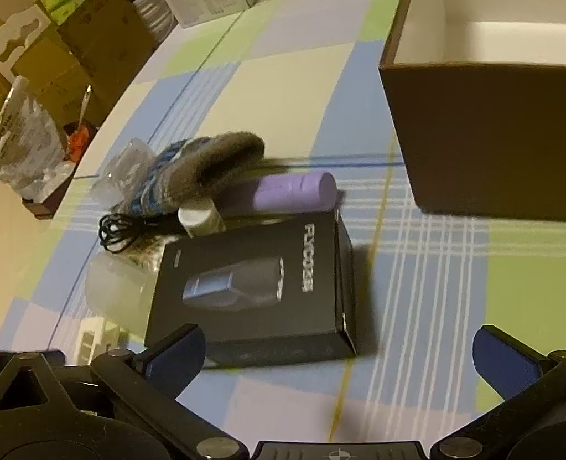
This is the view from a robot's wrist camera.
**From this vantage point, how far off is pixel (99, 321)? Give it in inches.**
I'd estimate 11.7 inches.

**Taking depth into account, what's the distance between the brown open box seen at (561, 156) and pixel (218, 296)? Give it in inches.**
Estimated: 8.2 inches.

**Give me the depth of the brown open box seen at (561, 156). Give it in inches.**
Somewhere near 7.0 inches.

**What's the 3D distance pixel (17, 199) to pixel (106, 113)? Give it in inches.**
Just about 17.8 inches.

**Need the farther of pixel (430, 284) and pixel (17, 199) from the camera.**
Pixel (17, 199) is the more distant one.

**Give an estimate of the distance between pixel (462, 139) and pixel (555, 252). Give it in inches.**
3.8 inches

**Judge whether pixel (462, 139) lies more than 3 inches away from the camera. (yes/no)**
Yes

**How far away does pixel (218, 296) sit from the point where this was shot? Give it in inches.**
Maybe 9.5 inches.

